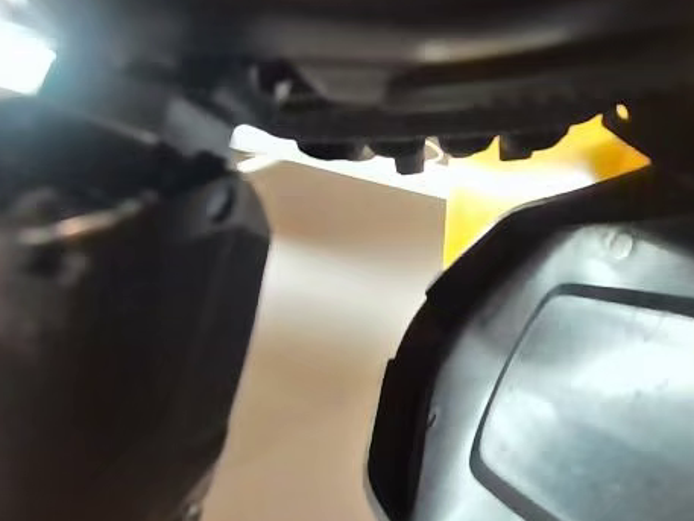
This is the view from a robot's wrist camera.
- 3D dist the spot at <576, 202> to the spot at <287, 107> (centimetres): 8
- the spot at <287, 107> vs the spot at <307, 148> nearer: spot at <287, 107>
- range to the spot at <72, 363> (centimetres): 5
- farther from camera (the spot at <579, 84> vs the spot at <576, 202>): spot at <576, 202>
